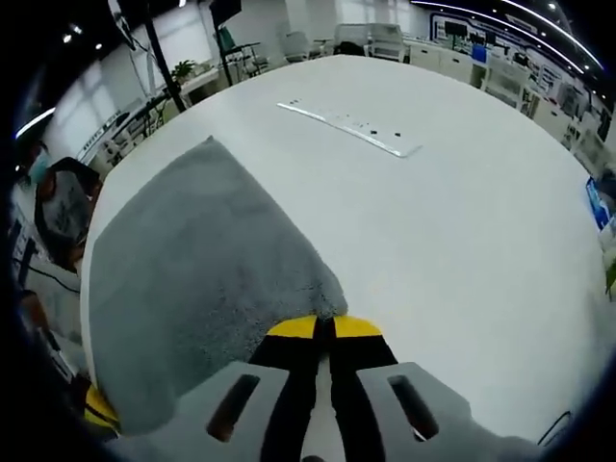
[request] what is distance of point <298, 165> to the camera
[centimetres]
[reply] 23.9 cm
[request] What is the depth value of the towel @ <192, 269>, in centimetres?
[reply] 14.9 cm
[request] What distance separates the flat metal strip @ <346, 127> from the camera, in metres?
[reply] 0.278 m
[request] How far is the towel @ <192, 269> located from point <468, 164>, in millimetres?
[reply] 332 mm
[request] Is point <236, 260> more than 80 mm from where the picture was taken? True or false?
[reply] true
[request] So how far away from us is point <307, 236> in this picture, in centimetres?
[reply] 17.9 cm
